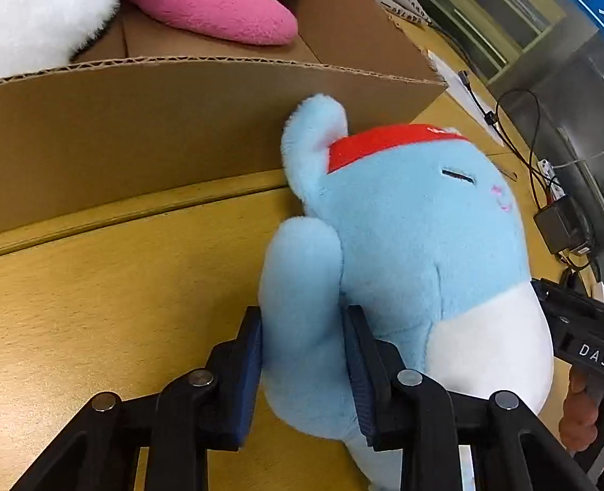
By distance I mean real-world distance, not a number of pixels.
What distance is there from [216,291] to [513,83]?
78.5 centimetres

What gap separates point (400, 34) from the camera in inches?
7.46

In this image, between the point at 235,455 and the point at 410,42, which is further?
the point at 410,42

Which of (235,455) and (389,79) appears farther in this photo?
(389,79)

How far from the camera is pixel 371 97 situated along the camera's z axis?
16.5cm

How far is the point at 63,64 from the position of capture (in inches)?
3.92

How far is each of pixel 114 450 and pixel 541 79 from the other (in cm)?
85.2

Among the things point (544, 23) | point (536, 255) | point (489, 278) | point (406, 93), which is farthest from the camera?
point (544, 23)

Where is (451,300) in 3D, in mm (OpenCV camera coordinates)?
(51, 19, 103)

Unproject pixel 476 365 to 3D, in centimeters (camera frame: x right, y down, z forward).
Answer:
(6.0, 4.2, 9.6)

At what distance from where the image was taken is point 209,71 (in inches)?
3.98

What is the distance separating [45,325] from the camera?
0.103 m

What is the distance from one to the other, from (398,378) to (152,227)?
125 millimetres

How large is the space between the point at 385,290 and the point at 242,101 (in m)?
0.094

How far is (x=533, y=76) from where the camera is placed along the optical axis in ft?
1.728

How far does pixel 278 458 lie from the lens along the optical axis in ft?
0.420

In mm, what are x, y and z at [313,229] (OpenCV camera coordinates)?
(4, -5, 110)

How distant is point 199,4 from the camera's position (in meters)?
0.183

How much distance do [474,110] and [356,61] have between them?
320 millimetres

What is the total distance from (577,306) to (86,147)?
29.4 centimetres

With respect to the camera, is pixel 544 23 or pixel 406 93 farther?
pixel 544 23

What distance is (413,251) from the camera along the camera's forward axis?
0.108 meters

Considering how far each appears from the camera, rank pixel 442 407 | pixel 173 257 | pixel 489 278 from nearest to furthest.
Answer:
pixel 442 407 → pixel 489 278 → pixel 173 257
